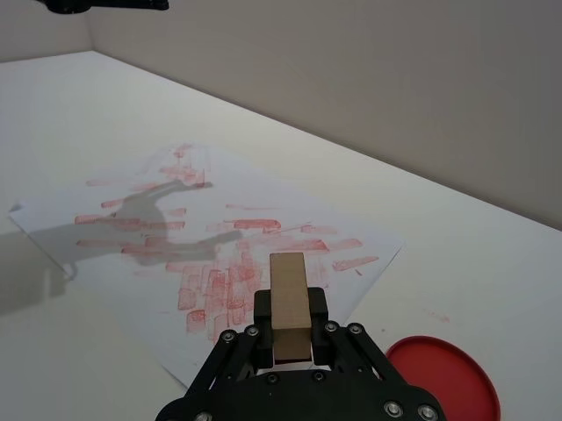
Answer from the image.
| distance from camera to pixel <430, 331> | 24 cm |
| the stamp vs pixel <441, 123> farther | pixel <441, 123> |
| straight-line distance pixel <541, 90> to the paper at <159, 231> | 38 cm |
